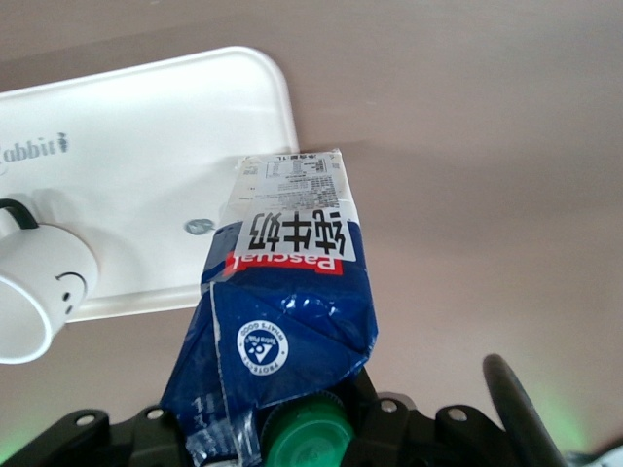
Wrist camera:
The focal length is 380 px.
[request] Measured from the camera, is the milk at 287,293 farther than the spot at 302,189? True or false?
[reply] False.
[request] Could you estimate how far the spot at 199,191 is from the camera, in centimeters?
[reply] I'd estimate 32.6 centimeters.
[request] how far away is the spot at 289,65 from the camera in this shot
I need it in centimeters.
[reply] 28.4 centimeters, roughly.
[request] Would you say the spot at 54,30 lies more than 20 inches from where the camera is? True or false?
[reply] False.
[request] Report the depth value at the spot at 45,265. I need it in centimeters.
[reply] Roughly 30.3 centimeters from the viewpoint.
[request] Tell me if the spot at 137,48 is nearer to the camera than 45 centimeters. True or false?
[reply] True.
